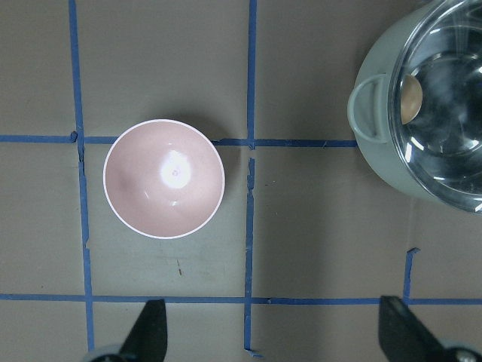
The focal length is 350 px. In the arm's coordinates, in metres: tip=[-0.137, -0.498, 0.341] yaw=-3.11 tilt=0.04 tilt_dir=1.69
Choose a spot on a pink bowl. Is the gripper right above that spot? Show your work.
Pink bowl: pixel (164, 171)
Spot straight below the gripper: (250, 186)
Offset right in the image ≈ -0.121 m
Offset up in the image ≈ 0.024 m
Image right, in the arm's axes = (cos(yaw), sin(yaw)) = (cos(-3.11), sin(-3.11)) = (-1.000, -0.032)
Image up, in the arm's axes = (-sin(yaw), cos(yaw)) = (0.032, -1.000)
Move = offset right × image right + offset up × image up = -0.121 × (-1.000, -0.032) + 0.024 × (0.032, -1.000) = (0.122, -0.020) m
Goal = tip + move = (-0.137, -0.498) + (0.122, -0.020) = (-0.015, -0.518) m
Distance to move = √(0.122² + (-0.020)²) = 0.124 m
Lined up (within 0.02 m)? 0.124 ≥ 0.02, so no
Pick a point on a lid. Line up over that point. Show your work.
Lid: pixel (435, 86)
Spot straight below the gripper: (250, 186)
Offset right in the image ≈ 0.237 m
Offset up in the image ≈ 0.134 m
Image right, in the arm's axes = (cos(yaw), sin(yaw)) = (cos(-3.11), sin(-3.11)) = (-1.000, -0.032)
Image up, in the arm's axes = (-sin(yaw), cos(yaw)) = (0.032, -1.000)
Move = offset right × image right + offset up × image up = 0.237 × (-1.000, -0.032) + 0.134 × (0.032, -1.000) = (-0.233, -0.142) m
Goal = tip + move = (-0.137, -0.498) + (-0.233, -0.142) = (-0.370, -0.640) m
Distance to move = √((-0.233)² + (-0.142)²) = 0.273 m
Lined up before the move (within 0.02 m)? 0.273 ≥ 0.02, so no
